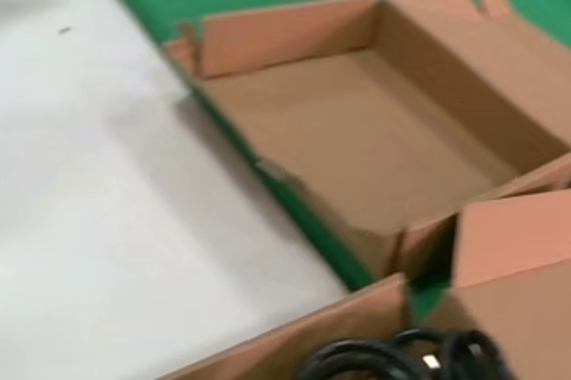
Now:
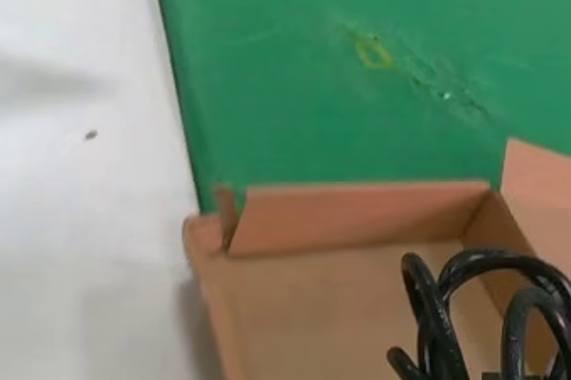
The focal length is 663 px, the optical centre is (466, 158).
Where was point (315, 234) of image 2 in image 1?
[261, 52]
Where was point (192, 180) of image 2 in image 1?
[157, 45]
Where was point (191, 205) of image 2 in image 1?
[161, 59]
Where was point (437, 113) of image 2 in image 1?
out of view
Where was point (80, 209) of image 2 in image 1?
[80, 73]
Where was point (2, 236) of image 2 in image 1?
[33, 96]
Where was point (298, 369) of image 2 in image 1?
[278, 132]
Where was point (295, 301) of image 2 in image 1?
[262, 97]
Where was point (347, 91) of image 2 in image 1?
out of view
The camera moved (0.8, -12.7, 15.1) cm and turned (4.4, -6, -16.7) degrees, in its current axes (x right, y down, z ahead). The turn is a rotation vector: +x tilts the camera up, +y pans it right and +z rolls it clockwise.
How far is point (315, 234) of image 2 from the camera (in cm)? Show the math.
In image 1: (261, 52)
Lens distortion: small
Without the rotation = (261, 52) rotated by (-4.4, 6, 16.7) degrees = (366, 62)
Shift in y = 62 − 234 = -172 px
Pixels from centre = 62 − 158 = -96 px
Depth = (focal length × move down − pixels from centre × move ahead) / shift = (663 × (-12.7) − (-96) × 15.1) / (-172) = (-8420.1 − (-1449.6)) / (-172) = -6970.5 / (-172) = 40.5 cm
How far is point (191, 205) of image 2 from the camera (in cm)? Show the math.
In image 1: (161, 59)
Lens distortion: small
Without the rotation = (161, 59) rotated by (-4.4, 6, 16.7) degrees = (275, 43)
Shift in y = 43 − 205 = -162 px
Pixels from centre = 43 − 158 = -115 px
Depth = (focal length × move down − pixels from centre × move ahead) / shift = (663 × (-12.7) − (-115) × 15.1) / (-162) = (-8420.1 − (-1736.5)) / (-162) = -6683.6 / (-162) = 41.3 cm
